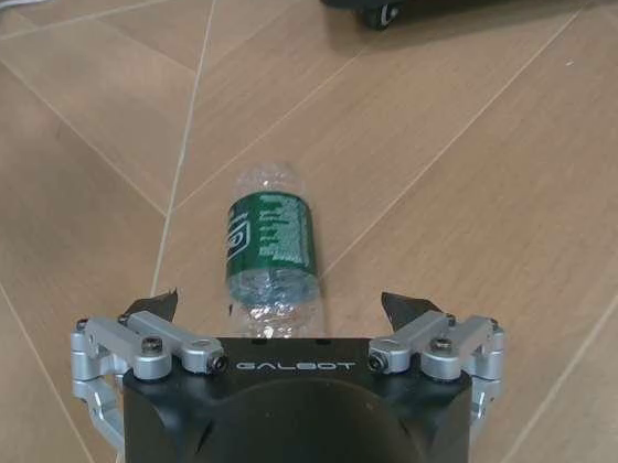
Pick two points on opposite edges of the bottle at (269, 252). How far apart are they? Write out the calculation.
Actual size ≈ 5.5 cm
Edges: (227, 257), (313, 247)
Size in pixels = √((313 - 227)² + (257 - 247)²) = 87 px
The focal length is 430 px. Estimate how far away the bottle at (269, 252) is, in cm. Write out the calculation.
Depth = focal length × actual size / size in pixels = 430 × 5.5 / 87 = 27.2 cm
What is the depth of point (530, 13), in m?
0.415
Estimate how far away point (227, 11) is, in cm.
56.7
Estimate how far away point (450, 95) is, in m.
0.380
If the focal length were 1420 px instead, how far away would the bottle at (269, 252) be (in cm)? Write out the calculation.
Depth = focal length × actual size / size in pixels = 1420 × 5.5 / 87 = 89.8 cm
